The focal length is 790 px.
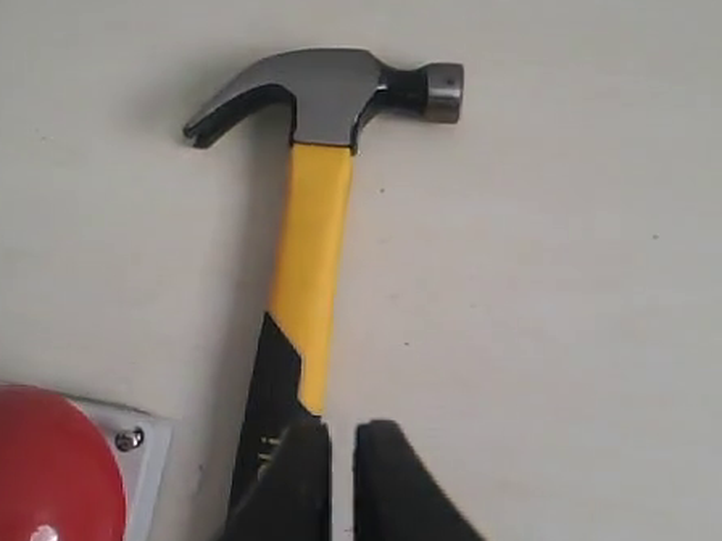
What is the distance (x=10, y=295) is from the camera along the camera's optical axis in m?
0.331

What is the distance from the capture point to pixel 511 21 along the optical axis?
0.332 m

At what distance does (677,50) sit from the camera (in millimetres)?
327

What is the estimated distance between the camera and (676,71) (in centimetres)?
32.6

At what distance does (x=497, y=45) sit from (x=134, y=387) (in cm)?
20.5

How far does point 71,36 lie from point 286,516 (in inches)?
12.23

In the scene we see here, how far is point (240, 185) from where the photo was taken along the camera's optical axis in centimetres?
33.1

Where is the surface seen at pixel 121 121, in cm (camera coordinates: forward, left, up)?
(33.8, 10.3, 6.4)

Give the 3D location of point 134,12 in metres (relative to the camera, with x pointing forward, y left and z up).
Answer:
(0.344, 0.099, 0.113)

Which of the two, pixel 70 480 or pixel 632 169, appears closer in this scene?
pixel 70 480

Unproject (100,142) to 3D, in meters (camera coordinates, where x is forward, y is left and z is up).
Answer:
(0.338, 0.112, 0.055)

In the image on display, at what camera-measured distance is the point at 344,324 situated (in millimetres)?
320

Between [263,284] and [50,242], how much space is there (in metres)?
0.093

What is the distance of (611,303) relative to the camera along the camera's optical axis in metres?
0.314

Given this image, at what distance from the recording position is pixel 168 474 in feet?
1.040

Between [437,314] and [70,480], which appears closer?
[70,480]

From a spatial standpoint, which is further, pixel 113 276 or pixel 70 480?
pixel 113 276

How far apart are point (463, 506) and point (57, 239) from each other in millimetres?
199

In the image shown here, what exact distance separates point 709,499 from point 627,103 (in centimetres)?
15.6

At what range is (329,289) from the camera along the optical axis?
0.988 feet

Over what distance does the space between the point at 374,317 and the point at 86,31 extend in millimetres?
178
